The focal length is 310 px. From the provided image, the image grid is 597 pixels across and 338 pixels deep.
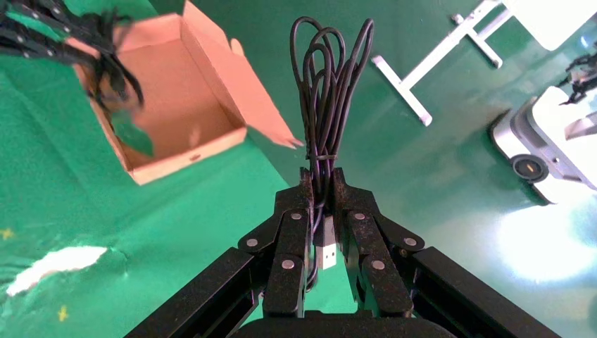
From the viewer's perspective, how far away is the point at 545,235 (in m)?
1.724

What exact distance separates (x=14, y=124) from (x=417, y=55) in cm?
195.4

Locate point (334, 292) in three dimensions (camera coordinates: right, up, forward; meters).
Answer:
(0.054, -0.194, 0.495)

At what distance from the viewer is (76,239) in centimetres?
40.9

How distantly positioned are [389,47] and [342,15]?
0.336 m

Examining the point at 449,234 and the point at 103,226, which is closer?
the point at 103,226

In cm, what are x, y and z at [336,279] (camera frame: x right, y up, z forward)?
(6.0, -17.5, 50.4)

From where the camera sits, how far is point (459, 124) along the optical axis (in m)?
1.808

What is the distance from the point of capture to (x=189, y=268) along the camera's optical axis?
442 millimetres

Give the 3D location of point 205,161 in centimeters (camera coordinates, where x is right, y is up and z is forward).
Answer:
(-15.6, 1.8, 50.5)

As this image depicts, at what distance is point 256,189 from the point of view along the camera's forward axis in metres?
0.518

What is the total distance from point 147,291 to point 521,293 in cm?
177.6

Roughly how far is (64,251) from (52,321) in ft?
0.272

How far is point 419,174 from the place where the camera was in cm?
157.8

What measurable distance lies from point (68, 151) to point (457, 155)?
1770mm

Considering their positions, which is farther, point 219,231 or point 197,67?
point 197,67

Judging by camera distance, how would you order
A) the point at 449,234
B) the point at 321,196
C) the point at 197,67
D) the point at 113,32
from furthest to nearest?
the point at 449,234 > the point at 197,67 > the point at 113,32 > the point at 321,196

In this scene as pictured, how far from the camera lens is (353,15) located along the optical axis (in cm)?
180.0

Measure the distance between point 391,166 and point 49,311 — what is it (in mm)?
1409

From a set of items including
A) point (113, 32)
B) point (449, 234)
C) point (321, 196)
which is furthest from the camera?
point (449, 234)

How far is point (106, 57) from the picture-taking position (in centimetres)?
47.1

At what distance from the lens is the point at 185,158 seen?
0.467 m

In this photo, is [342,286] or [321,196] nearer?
[321,196]
